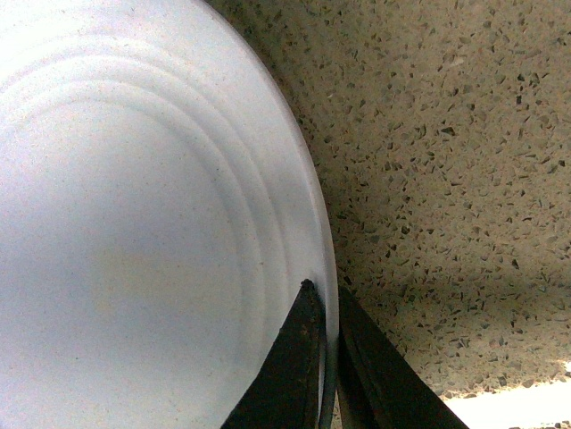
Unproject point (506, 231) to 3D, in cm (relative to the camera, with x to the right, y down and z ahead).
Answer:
(6.8, 0.4, 10.9)

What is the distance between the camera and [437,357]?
0.373 feet

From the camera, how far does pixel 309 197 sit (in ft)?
0.324

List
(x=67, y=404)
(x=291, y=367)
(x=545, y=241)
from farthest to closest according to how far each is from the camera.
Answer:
1. (x=67, y=404)
2. (x=545, y=241)
3. (x=291, y=367)

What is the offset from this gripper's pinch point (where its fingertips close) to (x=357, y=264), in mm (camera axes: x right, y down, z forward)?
(16, -7, 17)

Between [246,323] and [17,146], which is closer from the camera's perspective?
[246,323]

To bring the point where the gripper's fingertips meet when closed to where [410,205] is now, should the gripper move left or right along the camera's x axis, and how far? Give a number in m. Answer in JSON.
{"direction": "right", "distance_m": 0.033}

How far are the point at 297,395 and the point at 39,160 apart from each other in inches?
5.44

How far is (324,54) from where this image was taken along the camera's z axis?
0.121 metres

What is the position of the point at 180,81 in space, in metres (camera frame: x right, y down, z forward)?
(-0.035, -0.046, 0.119)

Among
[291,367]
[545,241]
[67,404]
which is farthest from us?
[67,404]

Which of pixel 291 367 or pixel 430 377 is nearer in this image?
pixel 291 367

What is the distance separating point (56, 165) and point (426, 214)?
139 millimetres

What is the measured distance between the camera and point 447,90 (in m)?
0.113

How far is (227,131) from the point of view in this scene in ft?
0.380

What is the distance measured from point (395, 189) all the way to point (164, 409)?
11.1 centimetres

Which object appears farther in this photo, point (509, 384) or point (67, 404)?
point (67, 404)

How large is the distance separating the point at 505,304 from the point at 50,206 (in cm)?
16.7

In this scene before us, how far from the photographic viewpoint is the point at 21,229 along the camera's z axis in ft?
0.469

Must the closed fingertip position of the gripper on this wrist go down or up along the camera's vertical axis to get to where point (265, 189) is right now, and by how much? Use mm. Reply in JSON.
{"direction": "up", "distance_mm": 32}

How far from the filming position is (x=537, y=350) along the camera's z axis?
0.106 m

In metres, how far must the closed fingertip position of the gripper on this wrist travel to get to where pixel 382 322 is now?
0.031

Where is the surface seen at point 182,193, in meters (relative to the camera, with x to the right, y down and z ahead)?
(-0.036, -0.009, 0.123)

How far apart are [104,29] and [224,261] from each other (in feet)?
0.299

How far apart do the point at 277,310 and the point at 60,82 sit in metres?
0.120

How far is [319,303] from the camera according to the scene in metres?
0.090

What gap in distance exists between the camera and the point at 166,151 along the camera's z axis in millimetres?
125
